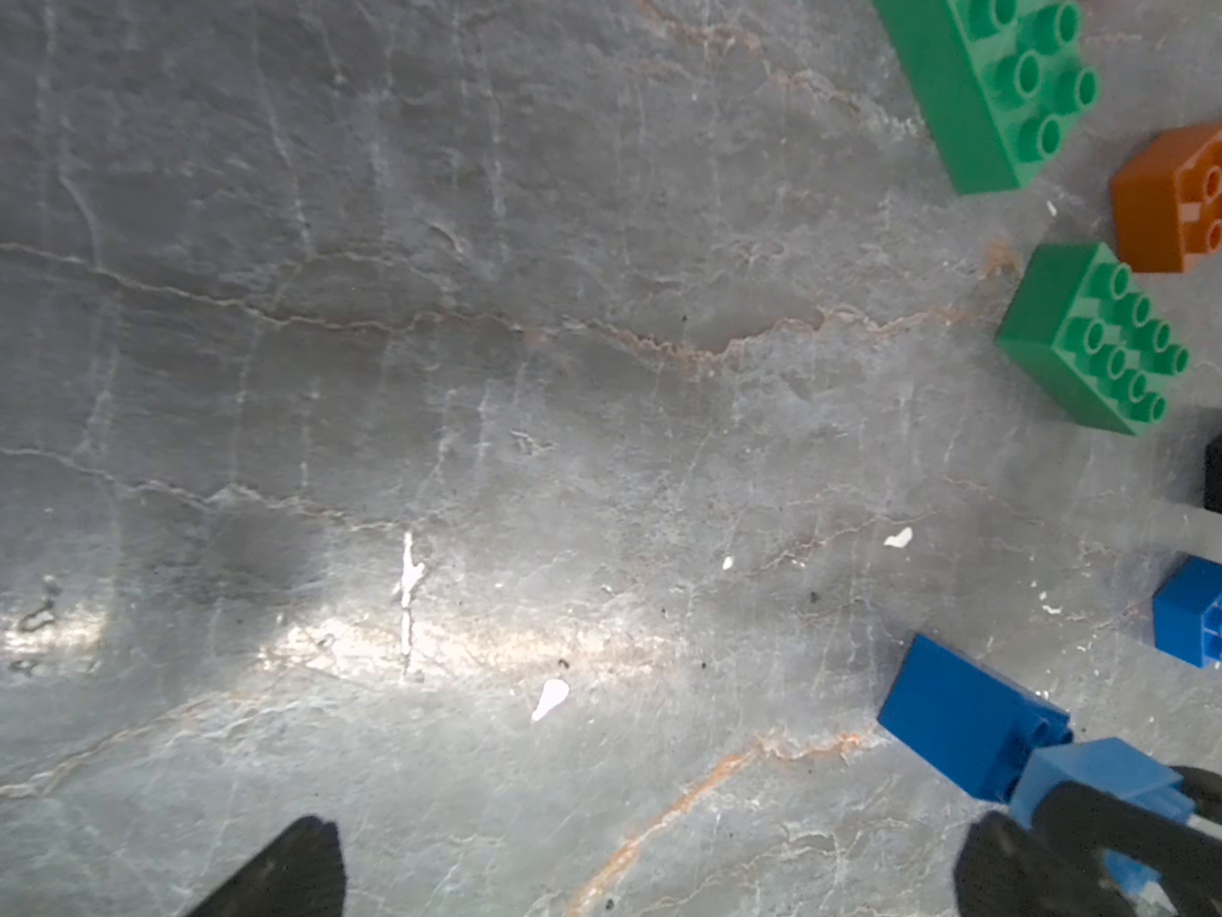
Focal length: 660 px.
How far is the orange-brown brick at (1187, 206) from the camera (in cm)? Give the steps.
True size ~ 3.8 cm
Endpoints: (1178, 130), (1194, 258)
Size in the image = sqrt((1194 - 1178)**2 + (258 - 130)**2) = 129 px
Distance from the camera = focal length * true size / size in the image = 660 * 3.8 / 129 = 19.4 cm
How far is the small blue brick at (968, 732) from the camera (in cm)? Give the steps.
True size ~ 3.3 cm
Endpoints: (945, 774), (1001, 676)
Size in the image = sqrt((1001 - 945)**2 + (774 - 676)**2) = 113 px
Distance from the camera = focal length * true size / size in the image = 660 * 3.3 / 113 = 19.3 cm
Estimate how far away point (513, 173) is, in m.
0.13
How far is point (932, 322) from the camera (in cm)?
18.8
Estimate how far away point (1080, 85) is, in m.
0.16
